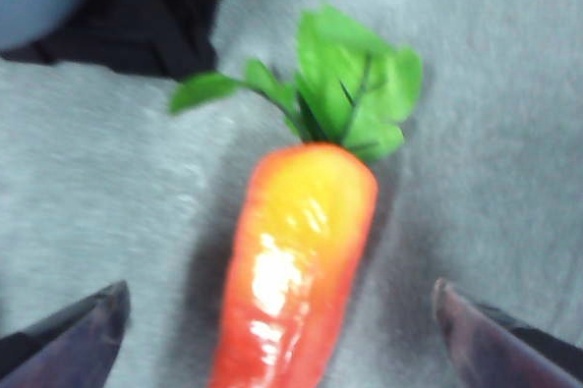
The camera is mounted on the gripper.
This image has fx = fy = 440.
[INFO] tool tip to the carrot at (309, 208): 3 cm.
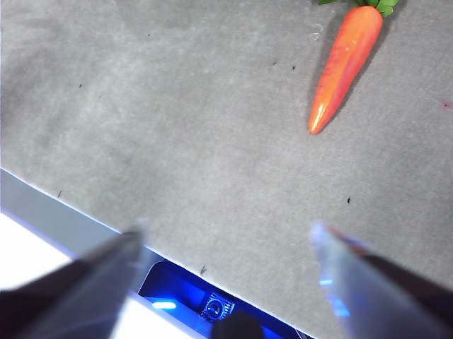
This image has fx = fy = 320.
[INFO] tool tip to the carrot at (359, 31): 28 cm.
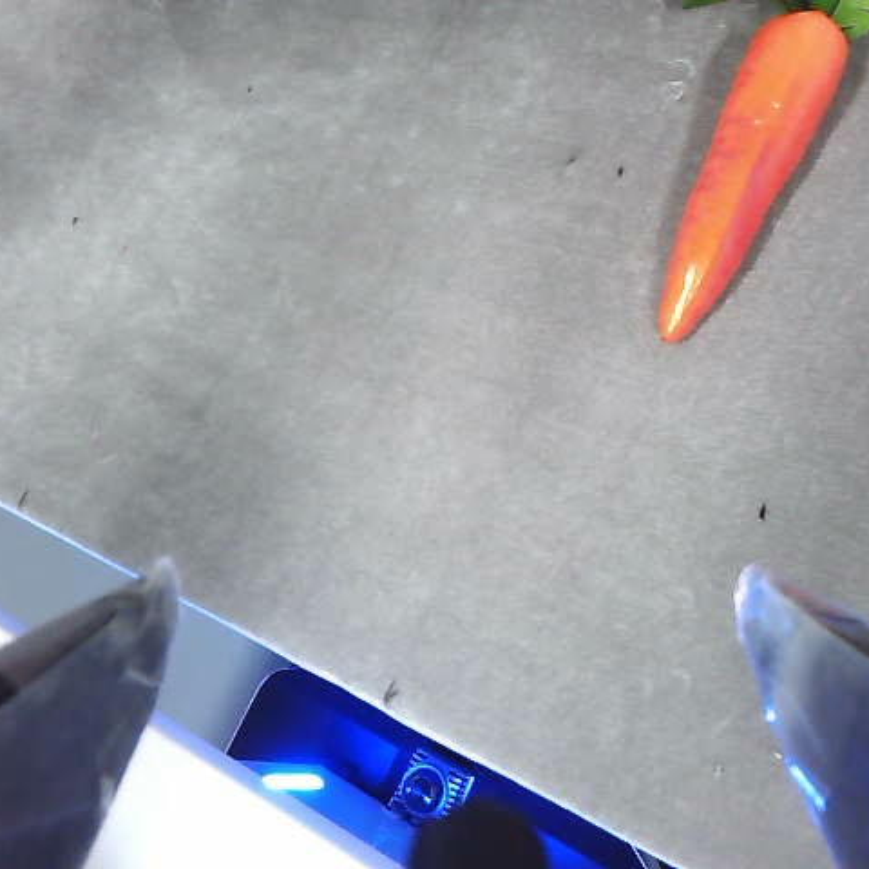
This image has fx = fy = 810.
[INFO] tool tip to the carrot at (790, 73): 28 cm.
